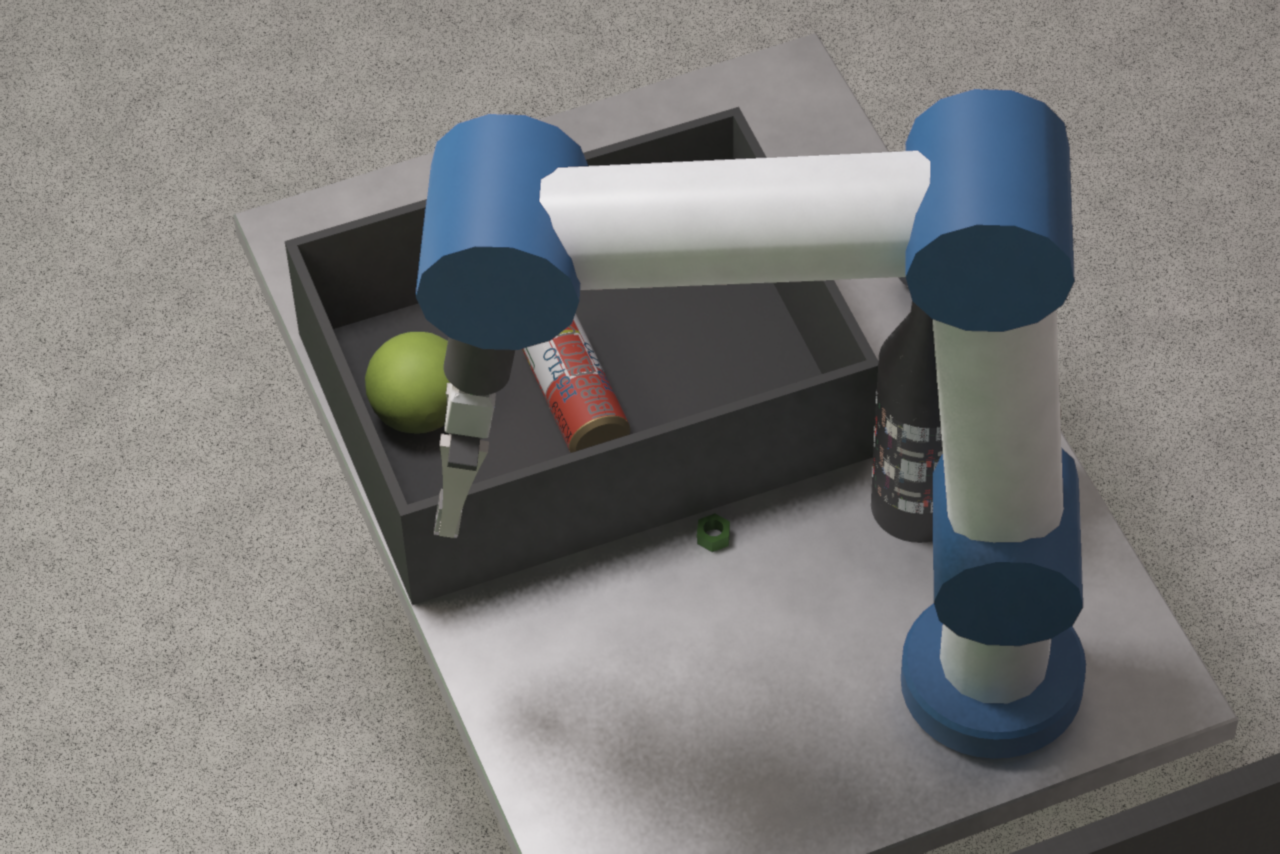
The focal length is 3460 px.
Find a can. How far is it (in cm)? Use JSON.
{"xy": [577, 389], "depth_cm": 280.6}
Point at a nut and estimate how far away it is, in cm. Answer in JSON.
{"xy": [713, 525], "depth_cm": 278.1}
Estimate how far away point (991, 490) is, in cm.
242.4
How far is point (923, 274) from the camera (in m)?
2.217
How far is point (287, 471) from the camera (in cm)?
366.3
